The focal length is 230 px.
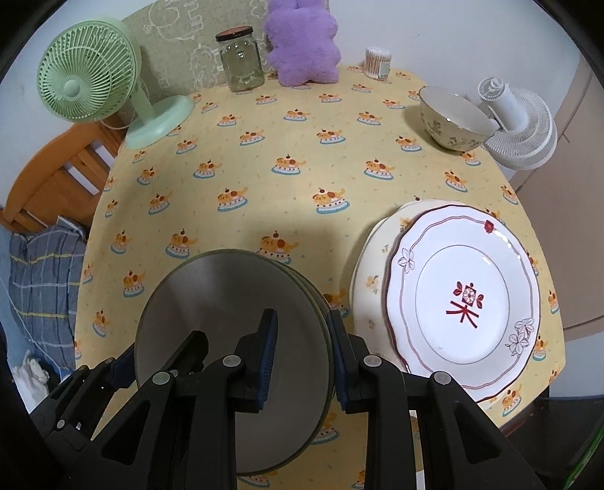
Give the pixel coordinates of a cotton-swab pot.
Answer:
[378, 62]

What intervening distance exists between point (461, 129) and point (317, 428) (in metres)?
0.336

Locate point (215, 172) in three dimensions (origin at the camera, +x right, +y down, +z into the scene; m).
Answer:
(-0.116, -0.117, 0.288)

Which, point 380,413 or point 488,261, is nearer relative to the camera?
point 380,413

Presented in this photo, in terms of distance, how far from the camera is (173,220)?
264 millimetres

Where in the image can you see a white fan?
(517, 124)

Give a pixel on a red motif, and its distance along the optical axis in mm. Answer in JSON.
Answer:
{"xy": [464, 298], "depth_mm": 177}

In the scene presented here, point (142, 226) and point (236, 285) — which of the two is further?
point (142, 226)

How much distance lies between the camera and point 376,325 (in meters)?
0.162

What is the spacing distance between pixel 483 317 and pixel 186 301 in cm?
25.2

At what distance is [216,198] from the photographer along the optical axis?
0.887ft

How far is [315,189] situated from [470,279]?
197mm

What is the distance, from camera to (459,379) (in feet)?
0.462

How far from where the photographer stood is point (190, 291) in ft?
0.445

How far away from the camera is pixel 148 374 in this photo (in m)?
0.112

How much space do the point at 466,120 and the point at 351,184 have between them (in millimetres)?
251

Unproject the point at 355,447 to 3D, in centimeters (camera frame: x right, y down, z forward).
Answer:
(5.0, 17.4, 15.7)

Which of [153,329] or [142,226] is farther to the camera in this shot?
[142,226]

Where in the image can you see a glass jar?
[242, 60]

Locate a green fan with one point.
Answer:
(91,72)

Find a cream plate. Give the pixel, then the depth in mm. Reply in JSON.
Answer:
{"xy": [370, 271], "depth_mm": 179}

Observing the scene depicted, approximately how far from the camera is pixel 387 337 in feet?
0.515

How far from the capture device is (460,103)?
0.815 feet
